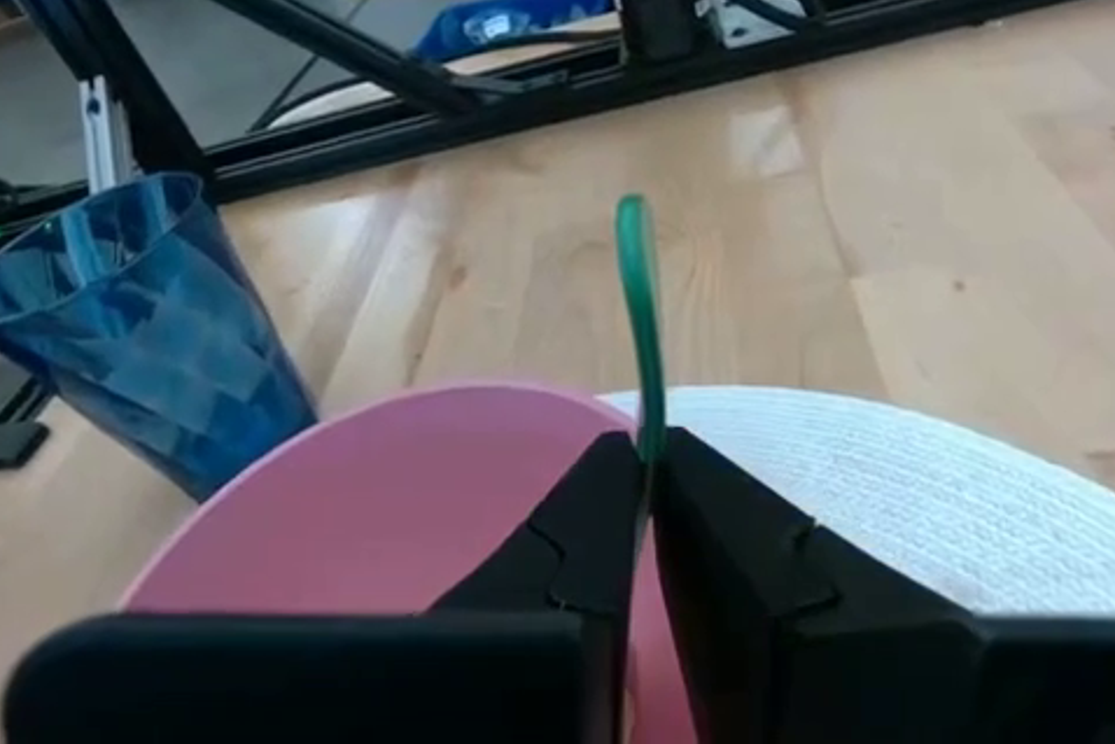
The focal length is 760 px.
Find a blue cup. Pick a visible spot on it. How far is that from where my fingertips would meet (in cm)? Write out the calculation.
Where the fingertips would meet: pixel (638, 458), depth ≈ 10.9 cm
Blue cup: pixel (113, 299), depth ≈ 24.8 cm
Ahead = object depth - fingertip depth = 24.8 - 10.9 = 13.9 cm
Right of the fingertips ≈ -16.0 cm
Down from the fingertips ≈ -2.8 cm
Total distance = √(ahead² + right² + down²) = √(13.9² + (-16.0)² + (-2.8)²) = 21.4 cm
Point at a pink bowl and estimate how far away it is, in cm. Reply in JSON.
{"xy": [372, 509], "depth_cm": 22.3}
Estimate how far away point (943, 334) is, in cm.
26.9
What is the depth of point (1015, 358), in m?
0.253
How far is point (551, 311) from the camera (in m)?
0.345
